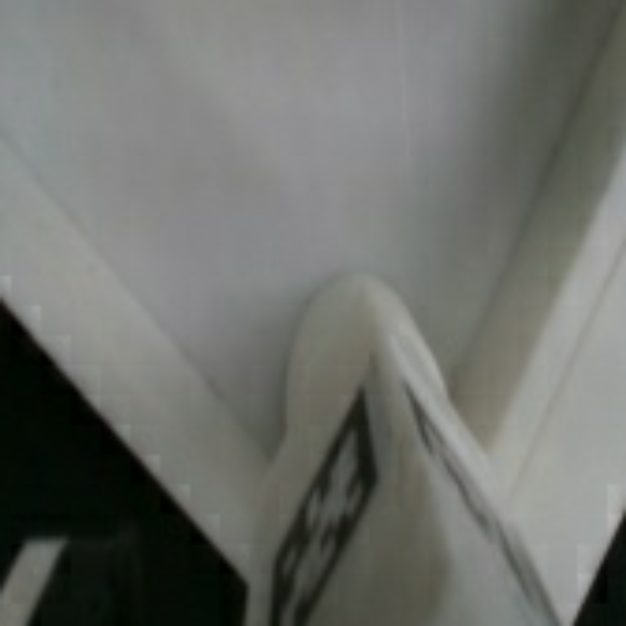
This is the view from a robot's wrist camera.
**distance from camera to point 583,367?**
11.5cm

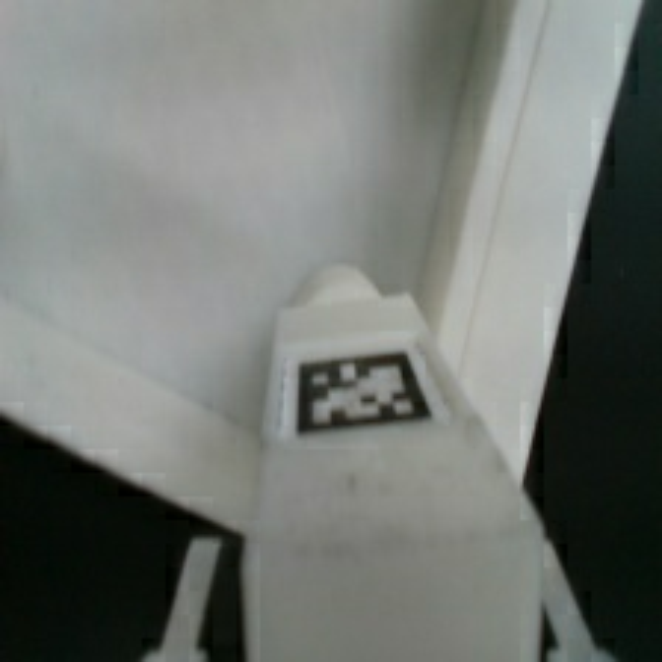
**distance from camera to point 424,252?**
13.8cm

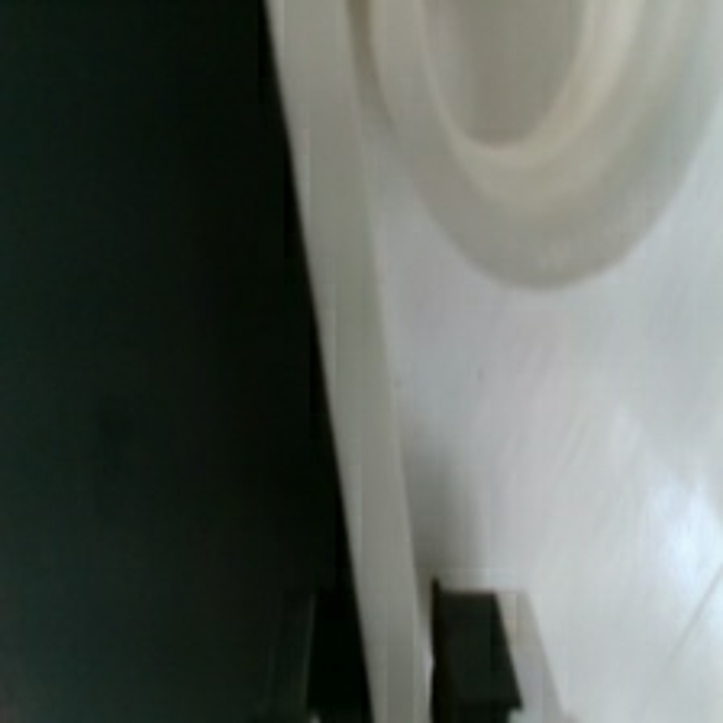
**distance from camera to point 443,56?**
7.9cm

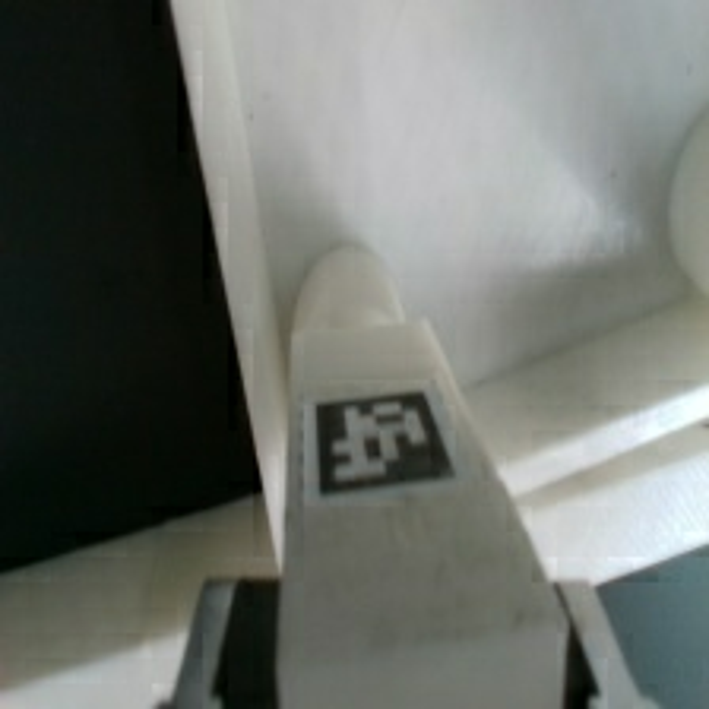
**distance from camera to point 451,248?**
14.3cm

